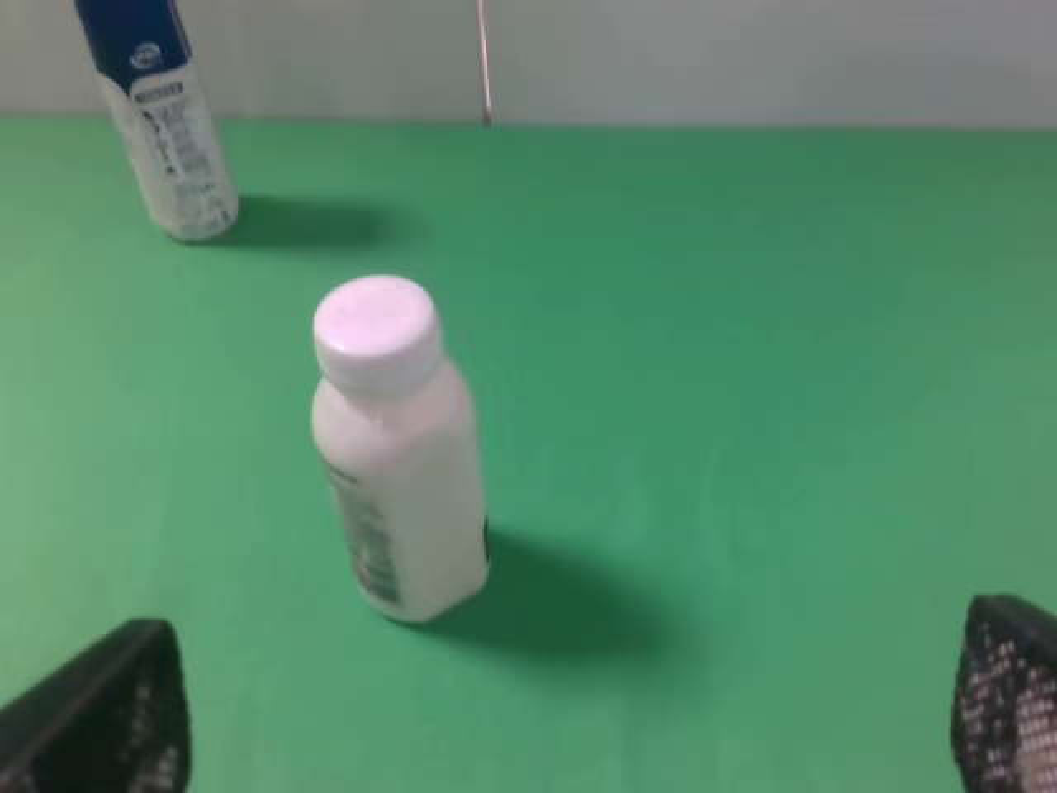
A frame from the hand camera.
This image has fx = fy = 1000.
For my lab report, what is the width of the bottle seen at column 393, row 422? Answer: Something like 50 mm.
Depth reading at the bottle seen at column 393, row 422? Answer: Approximately 313 mm.
